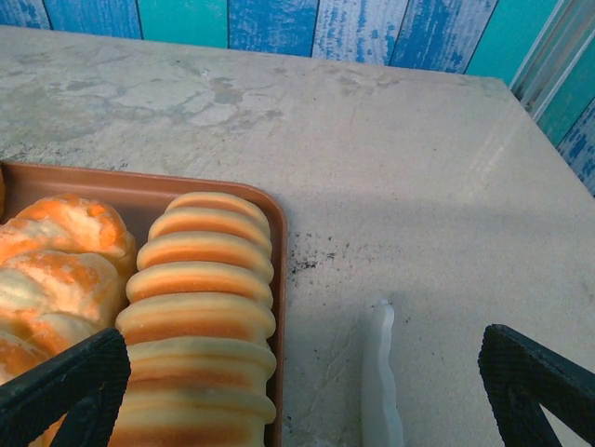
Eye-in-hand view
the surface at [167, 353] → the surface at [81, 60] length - 32.9cm.
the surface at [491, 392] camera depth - 9.0cm.
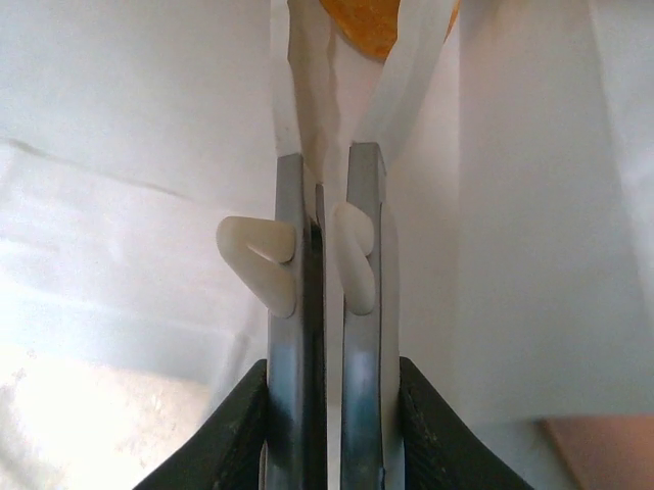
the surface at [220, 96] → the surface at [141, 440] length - 14.5cm.
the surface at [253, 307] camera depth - 17.3cm.
